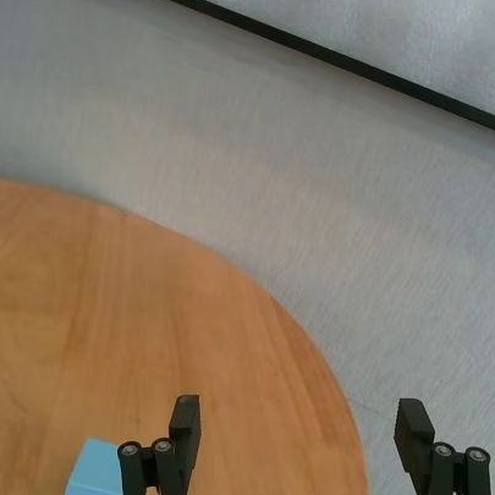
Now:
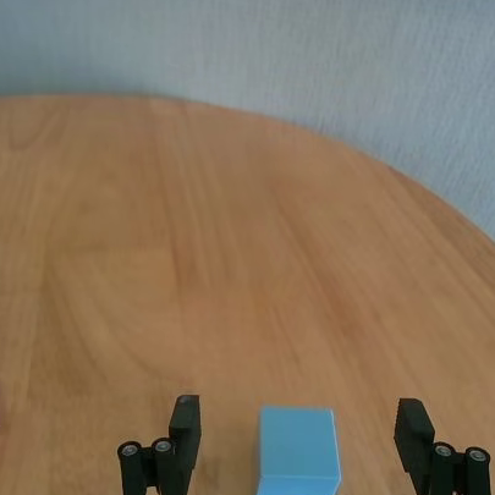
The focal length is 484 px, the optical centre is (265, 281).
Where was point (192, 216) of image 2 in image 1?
[97, 301]
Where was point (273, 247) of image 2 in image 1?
[153, 337]
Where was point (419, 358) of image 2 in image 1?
[235, 440]
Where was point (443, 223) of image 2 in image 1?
[297, 348]
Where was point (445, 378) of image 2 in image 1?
[249, 458]
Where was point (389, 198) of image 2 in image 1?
[262, 321]
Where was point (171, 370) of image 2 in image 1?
[35, 409]
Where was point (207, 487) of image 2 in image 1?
out of view
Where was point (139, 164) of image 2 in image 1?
[71, 252]
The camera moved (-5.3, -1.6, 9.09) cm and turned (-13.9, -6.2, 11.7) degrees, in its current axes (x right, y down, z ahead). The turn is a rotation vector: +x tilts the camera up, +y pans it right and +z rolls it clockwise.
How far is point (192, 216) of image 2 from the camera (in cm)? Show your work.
In image 1: (97, 301)
Lens distortion: small
Without the rotation = (97, 301) rotated by (13.9, 6.2, -11.7) degrees = (148, 212)
Disparity in x = 148 - 192 = -44 px
Pixels from centre = 148 - 265 = -117 px
Depth = (focal length * move right - pixels from centre * move ahead) / disparity = (484 * (-5.3) - (-117) * 9.09) / (-44) = (-2565.2 - (-1063.53)) / (-44) = -1501.67 / (-44) = 34.1 cm
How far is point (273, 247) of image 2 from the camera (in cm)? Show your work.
In image 1: (153, 337)
Lens distortion: small
Without the rotation = (153, 337) rotated by (13.9, 6.2, -11.7) degrees = (209, 236)
Disparity in x = 209 - 273 = -64 px
Pixels from centre = 209 - 265 = -56 px
Depth = (focal length * move right - pixels from centre * move ahead) / disparity = (484 * (-5.3) - (-56) * 9.09) / (-64) = (-2565.2 - (-509.04)) / (-64) = -2056.16 / (-64) = 32.1 cm
